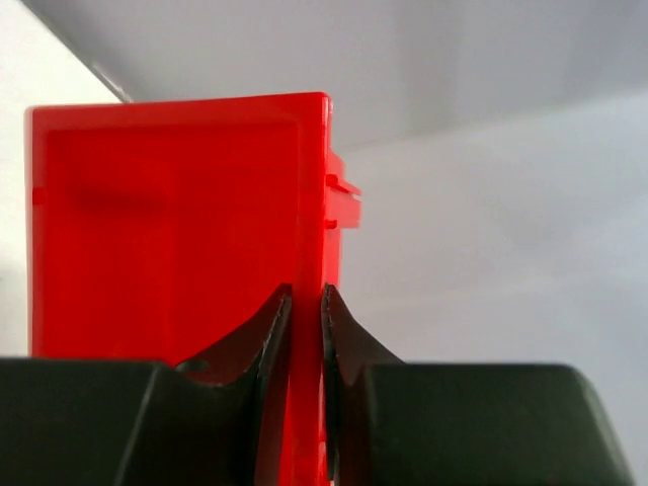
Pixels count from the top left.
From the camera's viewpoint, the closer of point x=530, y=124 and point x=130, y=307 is point x=130, y=307.
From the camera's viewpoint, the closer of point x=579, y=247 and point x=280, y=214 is point x=280, y=214.
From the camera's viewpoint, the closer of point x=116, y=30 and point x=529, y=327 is point x=116, y=30.
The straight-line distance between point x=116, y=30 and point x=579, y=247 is 57.9 centimeters.
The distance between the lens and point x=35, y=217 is 15.6 centimeters.
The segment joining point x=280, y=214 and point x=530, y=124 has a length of 50.1 centimeters.
